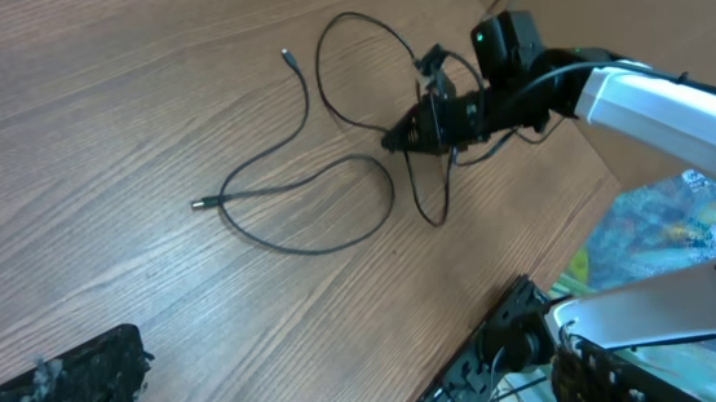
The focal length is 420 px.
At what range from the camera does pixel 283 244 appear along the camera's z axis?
56.3 cm

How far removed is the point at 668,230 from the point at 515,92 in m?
0.73

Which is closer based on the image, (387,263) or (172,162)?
(172,162)

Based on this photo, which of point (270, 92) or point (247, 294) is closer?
point (247, 294)

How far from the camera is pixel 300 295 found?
0.55 meters

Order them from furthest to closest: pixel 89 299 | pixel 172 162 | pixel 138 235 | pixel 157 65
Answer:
pixel 157 65 → pixel 172 162 → pixel 138 235 → pixel 89 299

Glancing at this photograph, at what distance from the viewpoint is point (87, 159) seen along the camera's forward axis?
1.631 feet

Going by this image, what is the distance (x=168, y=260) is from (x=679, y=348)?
3.969ft

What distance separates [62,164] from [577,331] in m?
0.61

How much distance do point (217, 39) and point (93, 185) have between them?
0.926ft

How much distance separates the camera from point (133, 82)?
55.2 centimetres

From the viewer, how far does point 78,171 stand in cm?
48.9

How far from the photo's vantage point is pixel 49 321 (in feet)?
1.41

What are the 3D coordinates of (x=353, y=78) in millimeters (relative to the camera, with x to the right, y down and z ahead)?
(-8, -208, 711)

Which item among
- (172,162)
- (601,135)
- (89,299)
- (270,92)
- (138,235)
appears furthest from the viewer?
(601,135)

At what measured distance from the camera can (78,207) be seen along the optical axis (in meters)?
0.48

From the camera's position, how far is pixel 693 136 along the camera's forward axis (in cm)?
34.5

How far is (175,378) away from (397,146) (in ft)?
1.29

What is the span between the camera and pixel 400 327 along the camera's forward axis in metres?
0.59

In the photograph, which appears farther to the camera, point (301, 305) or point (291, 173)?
point (291, 173)

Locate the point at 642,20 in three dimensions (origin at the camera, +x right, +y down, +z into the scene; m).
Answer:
(0.513, -0.326, 0.754)

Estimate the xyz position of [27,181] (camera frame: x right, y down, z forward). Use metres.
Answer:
(-0.371, -0.022, 0.464)

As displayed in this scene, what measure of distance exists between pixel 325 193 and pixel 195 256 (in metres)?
0.20
